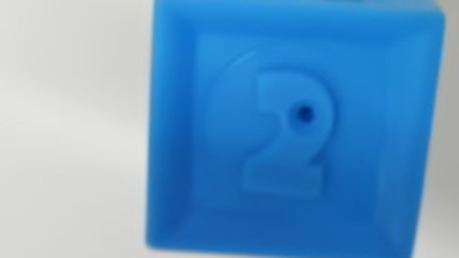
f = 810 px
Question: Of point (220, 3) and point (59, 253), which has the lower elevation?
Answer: Point (59, 253) is lower.

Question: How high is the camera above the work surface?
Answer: It's 9.6 inches up.

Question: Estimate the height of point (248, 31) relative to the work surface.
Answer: Its height is 4.0 inches.

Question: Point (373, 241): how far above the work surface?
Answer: Its height is 4.0 inches.

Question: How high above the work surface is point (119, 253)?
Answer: It's 0.0 inches up.

